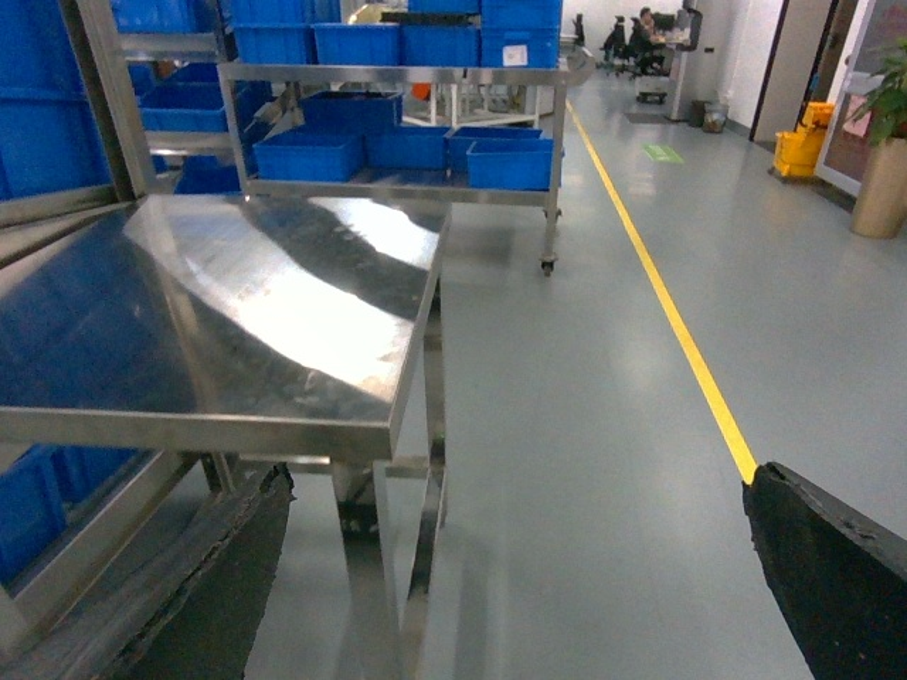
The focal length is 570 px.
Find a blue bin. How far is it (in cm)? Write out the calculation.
Pixel: (332, 46)
Edge pixels: (316, 44), (398, 44)
Span in pixels = 398 - 316 = 82 px
Real span ≈ 34.7 cm
Depth = focal length * real span / span in pixels = 570 * 34.7 / 82 = 241.2 cm
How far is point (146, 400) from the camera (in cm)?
48.2
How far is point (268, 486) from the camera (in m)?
0.09
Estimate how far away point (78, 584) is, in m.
0.96
